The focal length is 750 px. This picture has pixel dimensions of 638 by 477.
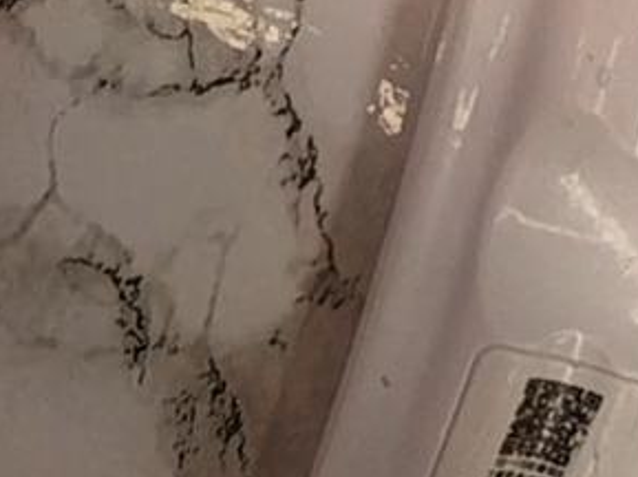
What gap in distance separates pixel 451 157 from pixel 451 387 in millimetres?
27

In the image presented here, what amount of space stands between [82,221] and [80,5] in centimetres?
3.2

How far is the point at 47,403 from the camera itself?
111mm

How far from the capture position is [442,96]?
0.088 m

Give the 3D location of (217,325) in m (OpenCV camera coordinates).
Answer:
(-0.015, 0.013, 0.109)

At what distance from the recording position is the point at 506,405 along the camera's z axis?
0.087 metres

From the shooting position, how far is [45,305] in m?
0.108

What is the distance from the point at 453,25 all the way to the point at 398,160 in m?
0.023

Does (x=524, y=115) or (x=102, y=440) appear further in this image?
(x=102, y=440)

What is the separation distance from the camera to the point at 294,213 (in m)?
0.106

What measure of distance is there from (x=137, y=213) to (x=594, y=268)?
6.3 centimetres

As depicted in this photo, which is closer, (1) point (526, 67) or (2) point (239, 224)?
(1) point (526, 67)

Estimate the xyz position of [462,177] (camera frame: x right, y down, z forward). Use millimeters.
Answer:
(17, -7, 86)

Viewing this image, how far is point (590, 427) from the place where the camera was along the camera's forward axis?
0.087 m

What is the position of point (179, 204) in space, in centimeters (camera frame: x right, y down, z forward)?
(-2.0, -0.5, 10.6)

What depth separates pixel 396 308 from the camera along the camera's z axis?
0.091m

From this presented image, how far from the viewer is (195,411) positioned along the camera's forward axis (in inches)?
4.39

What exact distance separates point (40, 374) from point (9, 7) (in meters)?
0.057

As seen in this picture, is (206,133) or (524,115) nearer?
(524,115)

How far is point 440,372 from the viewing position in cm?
8.8
